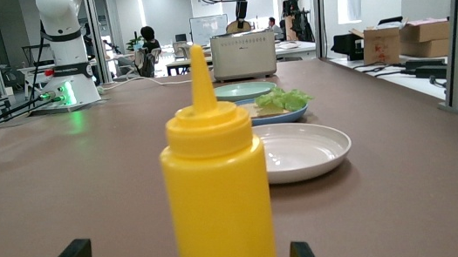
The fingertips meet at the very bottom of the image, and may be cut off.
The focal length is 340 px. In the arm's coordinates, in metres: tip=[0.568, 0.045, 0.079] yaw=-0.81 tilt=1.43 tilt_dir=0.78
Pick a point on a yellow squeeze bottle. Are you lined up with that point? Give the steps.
Yellow squeeze bottle: pixel (212, 160)
Where the gripper would land if it went straight down: (193, 247)
Error right in the picture ≈ 0.016 m
Error up in the picture ≈ -0.017 m (measured parallel to the ground, though from here the point appears above the landing spot)
Picture right, in the arm's axes = (cos(yaw), sin(yaw)) = (cos(-0.81), sin(-0.81)) = (0.689, -0.724)
Picture up, in the arm's axes = (-sin(yaw), cos(yaw)) = (0.724, 0.689)
Move = error right · picture right + error up · picture up = 0.016 · (0.689, -0.724) + (-0.017) · (0.724, 0.689) = (-0.001, -0.023) m
Target = tip + move = (0.568, 0.045) + (-0.001, -0.023) = (0.567, 0.022) m
Length of the move = √((-0.001)² + (-0.023)²) = 0.023 m
Lined up (within 0.02 m)? 0.023 ≥ 0.02, so no
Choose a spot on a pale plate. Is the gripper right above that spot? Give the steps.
Pale plate: pixel (302, 152)
Where the gripper would land if it went straight down: (193, 247)
Error right in the picture ≈ 0.127 m
Error up in the picture ≈ 0.309 m
Picture right, in the arm's axes = (cos(yaw), sin(yaw)) = (cos(-0.81), sin(-0.81)) = (0.689, -0.724)
Picture up, in the arm's axes = (-sin(yaw), cos(yaw)) = (0.724, 0.689)
Move = error right · picture right + error up · picture up = 0.127 · (0.689, -0.724) + 0.309 · (0.724, 0.689) = (0.311, 0.121) m
Target = tip + move = (0.568, 0.045) + (0.311, 0.121) = (0.879, 0.166) m
Length of the move = √(0.311² + 0.121²) = 0.334 m
Lined up (within 0.02 m)? 0.334 ≥ 0.02, so no
